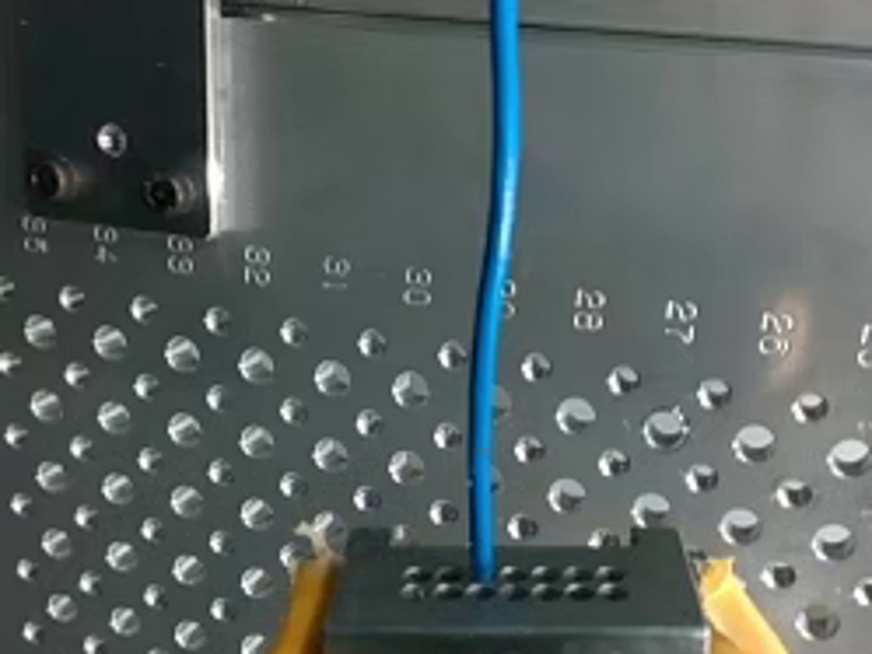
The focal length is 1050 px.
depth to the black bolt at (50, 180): 10 in
